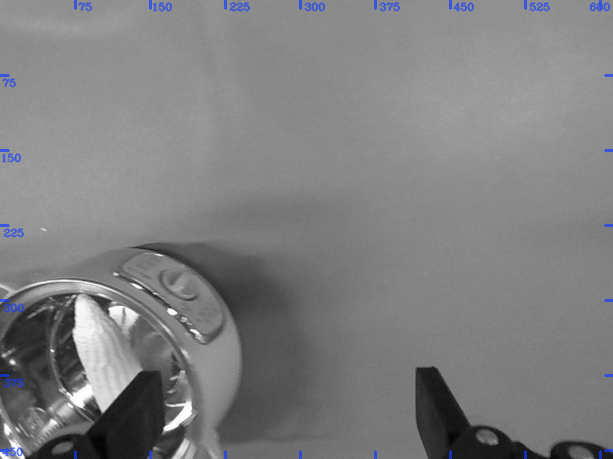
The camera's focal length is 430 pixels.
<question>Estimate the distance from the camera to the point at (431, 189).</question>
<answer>About 46 centimeters.</answer>
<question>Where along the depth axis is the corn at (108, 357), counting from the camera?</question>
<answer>About 40 centimeters.</answer>
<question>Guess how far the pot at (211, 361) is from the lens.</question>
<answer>About 42 centimeters.</answer>
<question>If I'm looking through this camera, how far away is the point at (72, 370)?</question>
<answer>About 47 centimeters.</answer>
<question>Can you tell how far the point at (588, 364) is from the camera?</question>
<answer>About 46 centimeters.</answer>
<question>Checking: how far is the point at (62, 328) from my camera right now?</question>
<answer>About 46 centimeters.</answer>
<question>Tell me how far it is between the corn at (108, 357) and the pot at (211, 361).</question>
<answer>About 9 centimeters.</answer>
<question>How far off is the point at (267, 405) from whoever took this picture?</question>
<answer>About 53 centimeters.</answer>
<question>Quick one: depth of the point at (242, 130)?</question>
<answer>About 48 centimeters.</answer>
